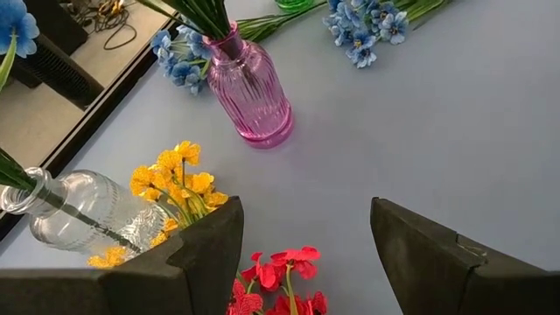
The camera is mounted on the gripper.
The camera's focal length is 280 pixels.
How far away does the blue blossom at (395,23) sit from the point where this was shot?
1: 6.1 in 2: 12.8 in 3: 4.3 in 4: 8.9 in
2: 12.8 in
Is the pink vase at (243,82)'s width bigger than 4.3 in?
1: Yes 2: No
2: No
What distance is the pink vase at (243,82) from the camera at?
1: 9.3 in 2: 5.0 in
1: 9.3 in
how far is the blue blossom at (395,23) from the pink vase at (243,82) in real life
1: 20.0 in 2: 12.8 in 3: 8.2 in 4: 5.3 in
3: 8.2 in
